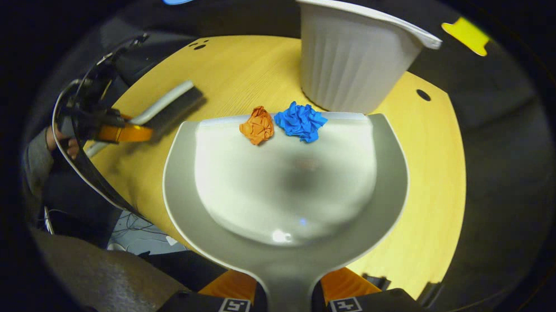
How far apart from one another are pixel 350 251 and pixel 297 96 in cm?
29.5

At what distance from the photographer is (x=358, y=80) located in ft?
0.624

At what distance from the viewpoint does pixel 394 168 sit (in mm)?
130

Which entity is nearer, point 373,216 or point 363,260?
point 373,216

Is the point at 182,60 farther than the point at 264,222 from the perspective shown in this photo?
Yes

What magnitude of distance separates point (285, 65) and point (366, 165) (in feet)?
1.078

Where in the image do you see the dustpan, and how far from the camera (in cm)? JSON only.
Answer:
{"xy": [286, 195], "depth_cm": 14.9}

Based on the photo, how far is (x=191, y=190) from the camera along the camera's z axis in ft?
0.479

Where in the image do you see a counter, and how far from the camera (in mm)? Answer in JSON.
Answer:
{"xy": [432, 195], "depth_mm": 215}

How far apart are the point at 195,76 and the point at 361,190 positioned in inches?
17.68

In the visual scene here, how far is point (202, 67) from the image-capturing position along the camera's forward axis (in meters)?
0.388

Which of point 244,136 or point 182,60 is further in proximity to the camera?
point 182,60

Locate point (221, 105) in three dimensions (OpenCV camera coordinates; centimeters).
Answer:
(-10.9, -11.3, 32.1)

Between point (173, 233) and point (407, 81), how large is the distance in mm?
615

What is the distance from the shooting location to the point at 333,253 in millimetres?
103

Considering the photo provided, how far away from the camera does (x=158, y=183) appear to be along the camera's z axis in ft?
0.875

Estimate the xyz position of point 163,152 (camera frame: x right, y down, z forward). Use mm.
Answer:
(-218, -15, 292)

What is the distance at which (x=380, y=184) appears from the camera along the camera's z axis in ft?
0.449

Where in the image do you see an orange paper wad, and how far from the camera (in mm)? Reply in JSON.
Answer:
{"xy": [258, 126], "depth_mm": 163}

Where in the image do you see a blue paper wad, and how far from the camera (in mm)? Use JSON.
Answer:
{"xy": [300, 121], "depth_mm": 163}

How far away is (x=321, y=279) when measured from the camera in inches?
3.18
